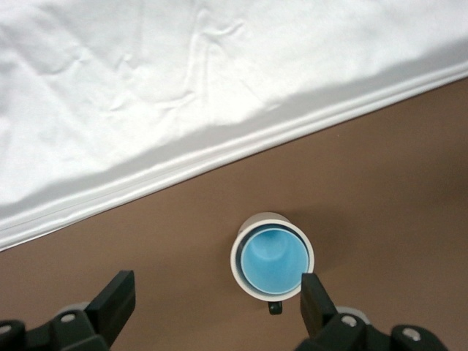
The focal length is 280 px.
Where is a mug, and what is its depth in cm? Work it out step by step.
Position in the image: (238, 268)
Endpoints: (247, 293), (292, 224)
Span in pixels = sqrt((292 - 247)^2 + (293 - 224)^2) = 82 px
Physical span: about 9.4 cm
Depth = focal length * physical span / span in pixels = 280 * 9.4 / 82 = 32.1 cm
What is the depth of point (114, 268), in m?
0.415
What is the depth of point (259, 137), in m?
0.389
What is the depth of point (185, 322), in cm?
41.3
